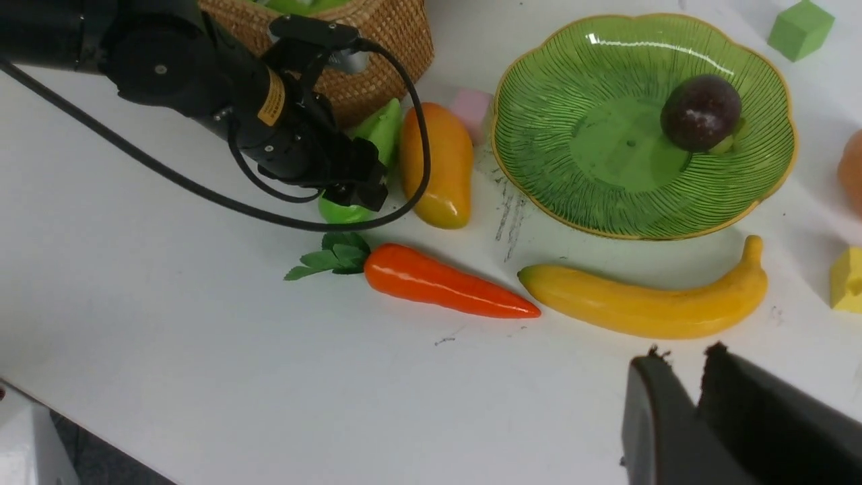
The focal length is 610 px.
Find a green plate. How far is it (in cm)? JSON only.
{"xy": [588, 157], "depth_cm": 55.2}
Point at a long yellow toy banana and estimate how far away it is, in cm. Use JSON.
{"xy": [636, 310], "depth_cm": 44.4}
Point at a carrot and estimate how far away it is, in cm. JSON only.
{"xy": [405, 273], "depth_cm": 47.8}
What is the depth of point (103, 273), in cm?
57.0
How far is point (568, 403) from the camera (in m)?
0.45
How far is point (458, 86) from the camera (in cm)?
62.0
